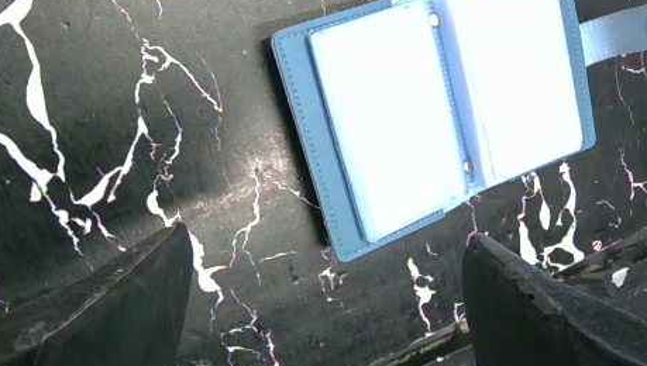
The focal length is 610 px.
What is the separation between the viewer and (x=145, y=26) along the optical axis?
0.240 m

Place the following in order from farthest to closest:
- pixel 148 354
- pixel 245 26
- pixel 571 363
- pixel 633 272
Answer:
pixel 633 272, pixel 245 26, pixel 148 354, pixel 571 363

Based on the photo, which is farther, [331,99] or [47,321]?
[331,99]

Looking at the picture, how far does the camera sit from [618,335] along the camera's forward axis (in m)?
0.083

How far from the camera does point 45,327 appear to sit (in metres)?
0.088

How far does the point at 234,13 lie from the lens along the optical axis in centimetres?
25.0

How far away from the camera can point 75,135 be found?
0.239 metres

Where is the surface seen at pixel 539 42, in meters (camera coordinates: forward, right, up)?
(0.288, 0.103, 0.067)

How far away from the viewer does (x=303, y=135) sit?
0.255 metres

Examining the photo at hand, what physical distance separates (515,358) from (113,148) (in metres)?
0.187

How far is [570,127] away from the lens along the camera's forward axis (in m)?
0.302

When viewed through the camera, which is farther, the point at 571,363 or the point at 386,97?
the point at 386,97

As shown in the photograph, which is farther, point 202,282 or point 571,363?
point 202,282

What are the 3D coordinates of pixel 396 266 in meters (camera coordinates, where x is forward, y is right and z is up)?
(0.299, 0.036, -0.041)

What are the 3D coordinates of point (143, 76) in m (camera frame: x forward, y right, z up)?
(0.243, -0.072, 0.043)

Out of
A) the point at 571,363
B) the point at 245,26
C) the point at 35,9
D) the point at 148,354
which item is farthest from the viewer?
the point at 245,26

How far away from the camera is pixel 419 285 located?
1.001 feet

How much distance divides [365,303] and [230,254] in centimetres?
7.2

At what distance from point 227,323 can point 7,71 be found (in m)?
0.137

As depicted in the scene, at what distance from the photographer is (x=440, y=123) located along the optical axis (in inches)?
10.89

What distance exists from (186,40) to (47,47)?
5.2cm

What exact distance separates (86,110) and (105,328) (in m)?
0.163

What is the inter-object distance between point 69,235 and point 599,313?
0.688 ft
